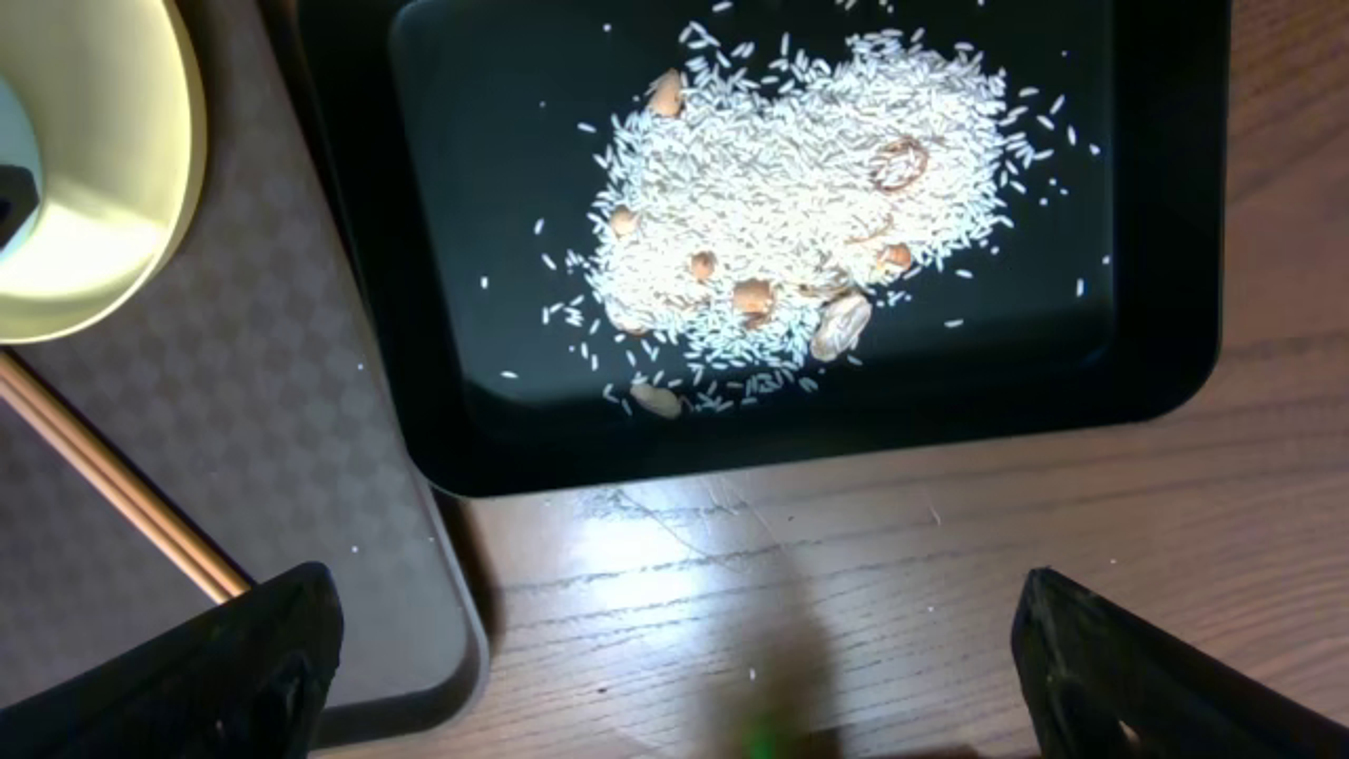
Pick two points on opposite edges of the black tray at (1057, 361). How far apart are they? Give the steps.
True size ≈ 27.7 cm
Opposite edges: (350, 247), (1221, 247)
Size in the image = 1221 - 350 = 871 px
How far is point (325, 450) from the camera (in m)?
0.290
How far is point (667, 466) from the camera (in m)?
0.249
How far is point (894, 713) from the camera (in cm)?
30.2
